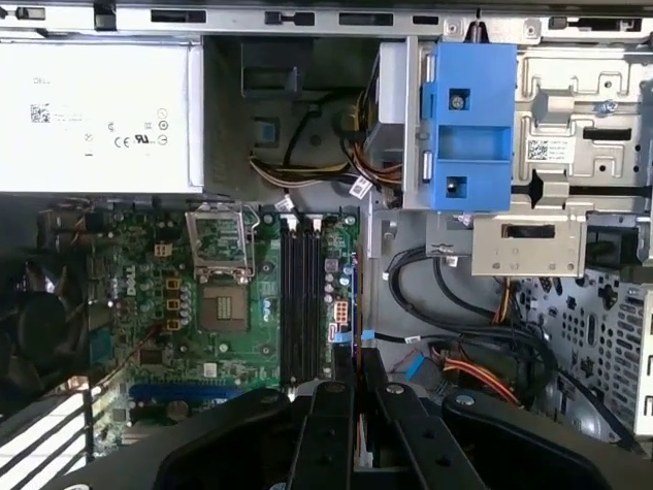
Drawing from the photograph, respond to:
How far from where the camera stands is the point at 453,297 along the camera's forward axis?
13.71 inches

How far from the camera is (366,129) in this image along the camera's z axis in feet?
0.963

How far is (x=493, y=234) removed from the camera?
0.700 ft

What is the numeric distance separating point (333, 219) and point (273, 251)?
0.060 metres

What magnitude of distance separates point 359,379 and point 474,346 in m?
0.241

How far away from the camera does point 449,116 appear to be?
0.656 feet

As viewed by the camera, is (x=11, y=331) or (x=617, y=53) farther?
(x=11, y=331)

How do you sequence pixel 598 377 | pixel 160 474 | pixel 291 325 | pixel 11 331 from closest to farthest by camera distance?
1. pixel 160 474
2. pixel 11 331
3. pixel 598 377
4. pixel 291 325

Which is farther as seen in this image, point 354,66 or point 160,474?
point 354,66

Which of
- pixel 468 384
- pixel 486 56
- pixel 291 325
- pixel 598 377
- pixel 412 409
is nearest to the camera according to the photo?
pixel 412 409

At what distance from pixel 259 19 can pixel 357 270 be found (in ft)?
0.703

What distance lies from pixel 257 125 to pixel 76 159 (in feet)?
0.567

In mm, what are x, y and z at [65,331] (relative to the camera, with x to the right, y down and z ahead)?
(-187, 62, 289)

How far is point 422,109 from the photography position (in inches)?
8.16

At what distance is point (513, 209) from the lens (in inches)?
8.37

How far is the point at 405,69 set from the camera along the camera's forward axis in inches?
8.16

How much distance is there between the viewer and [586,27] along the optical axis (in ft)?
0.659

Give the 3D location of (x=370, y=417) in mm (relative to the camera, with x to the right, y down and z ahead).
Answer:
(13, 52, 121)

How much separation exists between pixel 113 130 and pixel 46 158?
3.9cm

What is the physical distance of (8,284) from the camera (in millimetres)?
236

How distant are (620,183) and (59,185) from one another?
0.972 feet

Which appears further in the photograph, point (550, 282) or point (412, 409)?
point (550, 282)

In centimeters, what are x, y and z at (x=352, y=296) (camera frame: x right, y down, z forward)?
(2.3, 4.5, 35.7)
